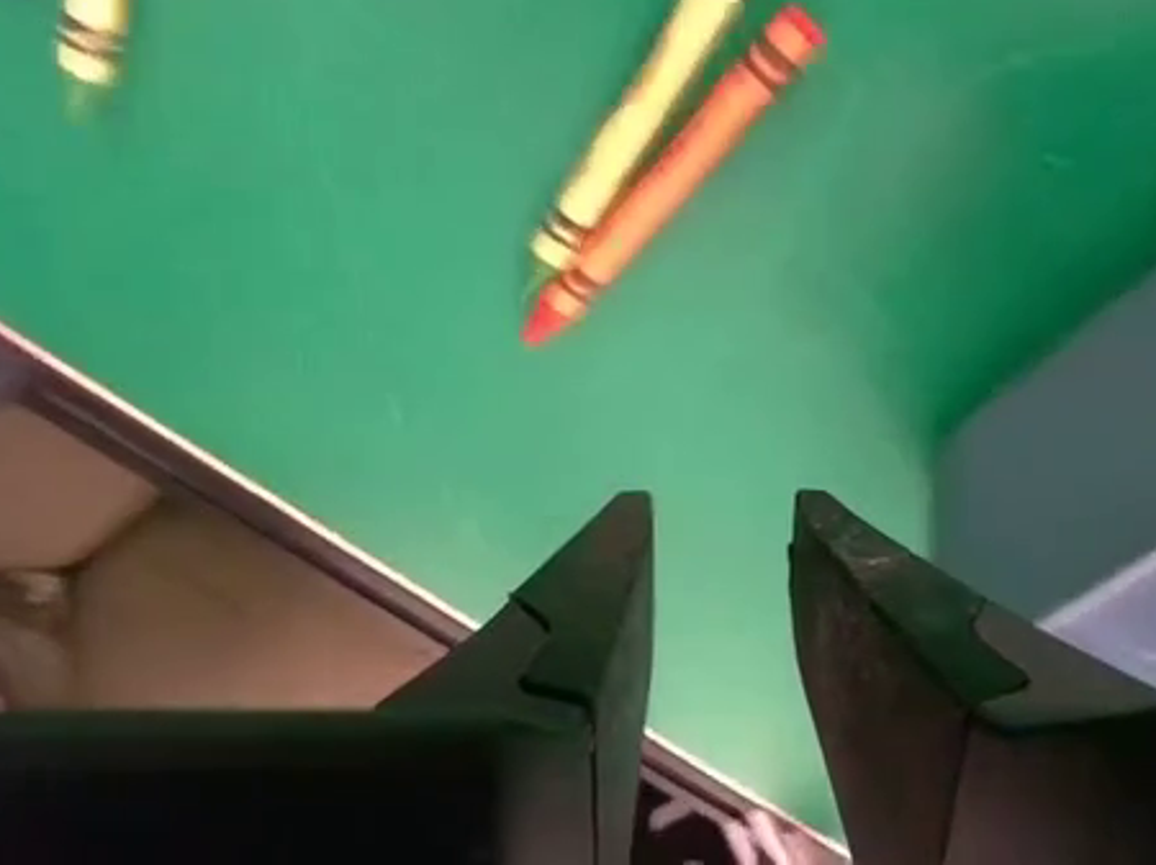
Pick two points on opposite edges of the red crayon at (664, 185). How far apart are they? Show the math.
True size ≈ 9.1 cm
Edges: (532, 339), (809, 18)
Size in pixels = √((809 - 532)² + (339 - 18)²) = 424 px
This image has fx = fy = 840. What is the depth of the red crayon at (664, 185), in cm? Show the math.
Distance from the camera = focal length · true size / size in pixels = 840 · 9.1 / 424 = 18.0 cm
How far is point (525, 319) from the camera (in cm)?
19.7
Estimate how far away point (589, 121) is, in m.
0.17
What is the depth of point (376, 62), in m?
0.17
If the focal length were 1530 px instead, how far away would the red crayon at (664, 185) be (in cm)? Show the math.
Distance from the camera = focal length · true size / size in pixels = 1530 · 9.1 / 424 = 32.8 cm
